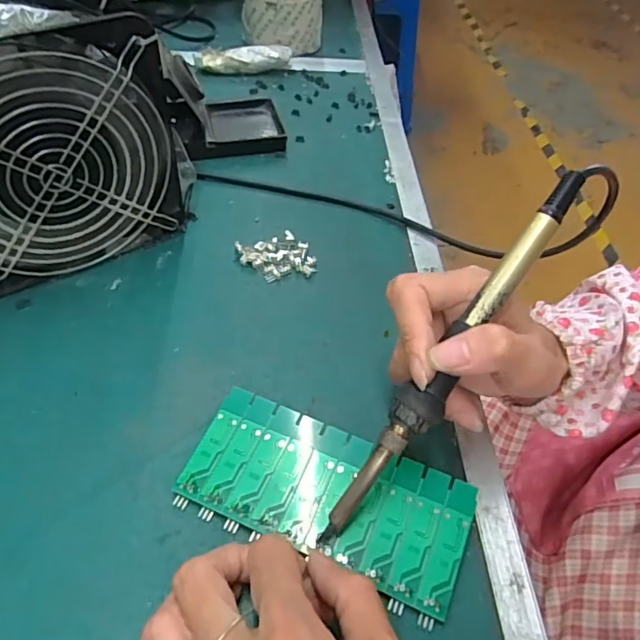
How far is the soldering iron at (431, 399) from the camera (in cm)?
24.8
